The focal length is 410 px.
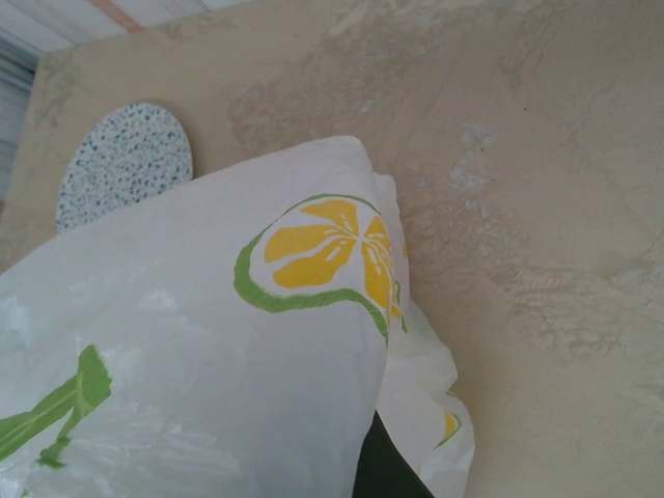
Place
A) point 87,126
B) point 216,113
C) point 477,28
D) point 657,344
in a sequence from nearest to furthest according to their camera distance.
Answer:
point 657,344, point 477,28, point 216,113, point 87,126

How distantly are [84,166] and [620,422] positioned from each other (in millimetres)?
667

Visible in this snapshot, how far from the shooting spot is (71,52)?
2.154ft

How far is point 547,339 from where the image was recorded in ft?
0.995

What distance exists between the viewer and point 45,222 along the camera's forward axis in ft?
1.991

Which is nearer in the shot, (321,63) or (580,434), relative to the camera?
(580,434)

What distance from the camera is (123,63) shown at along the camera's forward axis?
59.0 centimetres

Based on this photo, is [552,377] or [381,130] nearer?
[552,377]

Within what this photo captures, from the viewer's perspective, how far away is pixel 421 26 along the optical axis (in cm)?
39.2

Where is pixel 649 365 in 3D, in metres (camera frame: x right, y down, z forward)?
(0.218, 0.081, 0.275)

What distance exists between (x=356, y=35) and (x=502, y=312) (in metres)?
0.310

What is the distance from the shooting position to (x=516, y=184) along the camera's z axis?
33.2 cm

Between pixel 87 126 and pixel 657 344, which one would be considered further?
pixel 87 126

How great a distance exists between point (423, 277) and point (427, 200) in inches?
2.68

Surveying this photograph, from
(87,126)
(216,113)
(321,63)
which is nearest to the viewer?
(321,63)

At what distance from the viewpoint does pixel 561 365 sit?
0.973ft

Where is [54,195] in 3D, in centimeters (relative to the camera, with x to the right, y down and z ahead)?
(-41.3, -7.6, 60.8)

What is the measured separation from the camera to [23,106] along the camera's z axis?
71.8cm

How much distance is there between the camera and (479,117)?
35.3 cm

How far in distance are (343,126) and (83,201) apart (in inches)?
15.46

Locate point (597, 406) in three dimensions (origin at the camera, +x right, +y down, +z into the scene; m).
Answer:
(0.187, 0.112, 0.283)

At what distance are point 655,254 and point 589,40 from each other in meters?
0.177

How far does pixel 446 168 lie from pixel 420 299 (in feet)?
0.383
